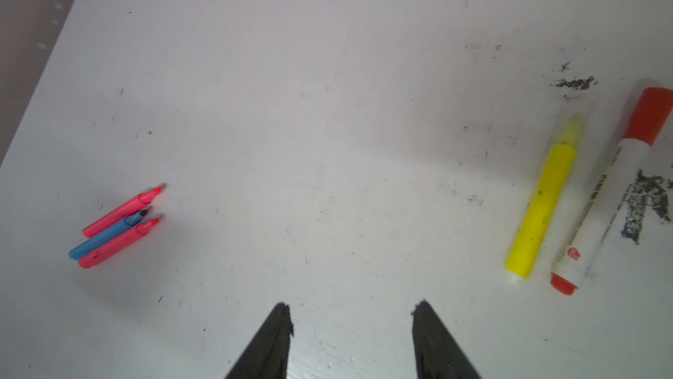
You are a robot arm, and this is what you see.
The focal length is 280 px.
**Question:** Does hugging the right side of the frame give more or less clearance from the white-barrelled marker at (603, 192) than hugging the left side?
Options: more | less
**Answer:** less

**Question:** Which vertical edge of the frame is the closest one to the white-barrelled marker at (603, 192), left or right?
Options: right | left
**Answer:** right

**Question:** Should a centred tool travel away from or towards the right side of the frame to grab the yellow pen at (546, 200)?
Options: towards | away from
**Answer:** towards

